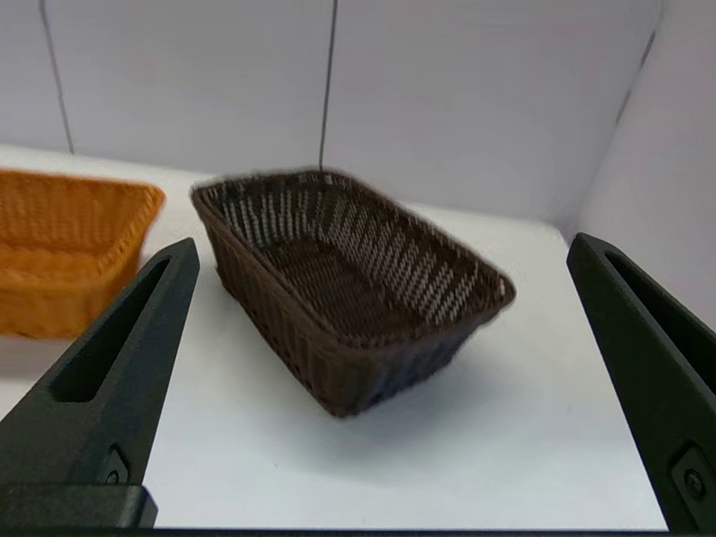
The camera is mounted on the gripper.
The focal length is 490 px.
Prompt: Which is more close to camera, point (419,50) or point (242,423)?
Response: That's point (242,423).

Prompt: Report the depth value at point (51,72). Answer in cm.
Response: 64.0 cm or so.

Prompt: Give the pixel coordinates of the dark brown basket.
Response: (347,287)

